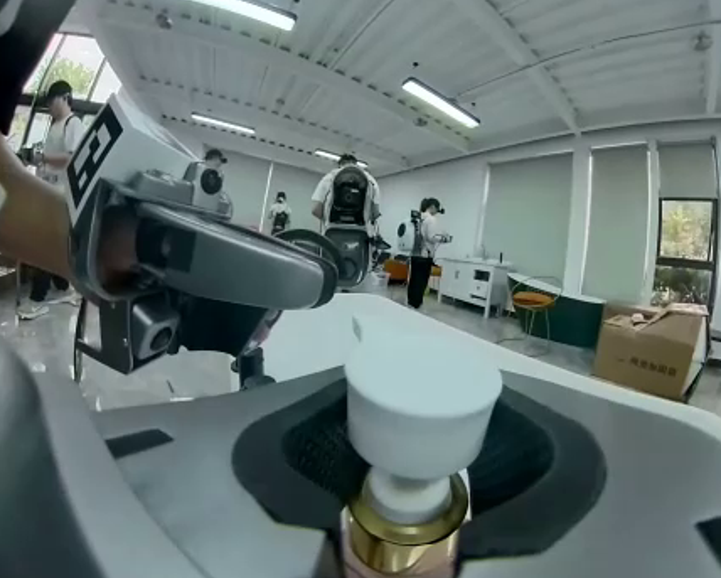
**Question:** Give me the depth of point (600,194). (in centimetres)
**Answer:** 229.2 cm.

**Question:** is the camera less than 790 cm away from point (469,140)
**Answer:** Yes.

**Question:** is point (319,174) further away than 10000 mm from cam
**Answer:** No.

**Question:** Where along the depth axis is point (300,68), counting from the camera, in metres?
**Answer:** 2.587 m.

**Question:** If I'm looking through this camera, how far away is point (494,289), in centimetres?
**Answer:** 351.2 cm.

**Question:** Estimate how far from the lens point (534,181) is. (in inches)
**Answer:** 125.2 in.

